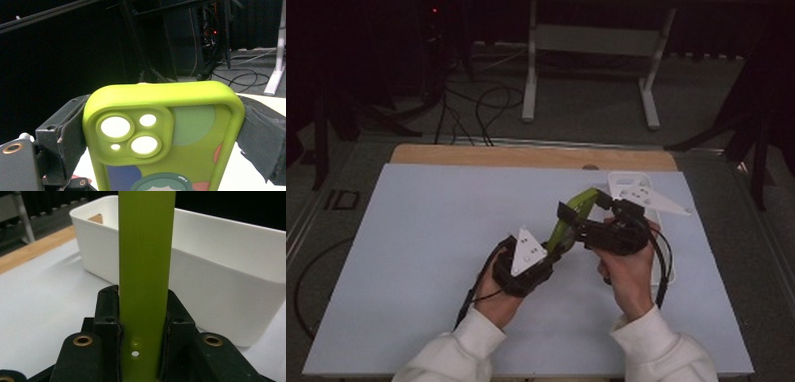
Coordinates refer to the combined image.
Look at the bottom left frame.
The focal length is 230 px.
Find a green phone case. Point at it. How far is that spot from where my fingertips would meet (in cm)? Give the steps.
Where the fingertips would meet: pixel (132, 313), depth: about 11.4 cm
Green phone case: pixel (147, 270), depth: about 7.4 cm
Ahead = object depth - fingertip depth = 7.4 - 11.4 = -4.0 cm
Right of the fingertips: about 0.2 cm
Down from the fingertips: about -1.6 cm
Total distance = sqrt(ahead^2 + right^2 + down^2) = sqrt((-4.0)^2 + 0.2^2 + (-1.6)^2) = 4.3 cm
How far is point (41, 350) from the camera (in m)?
0.260
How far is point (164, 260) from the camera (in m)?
0.073
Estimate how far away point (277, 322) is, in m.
0.267
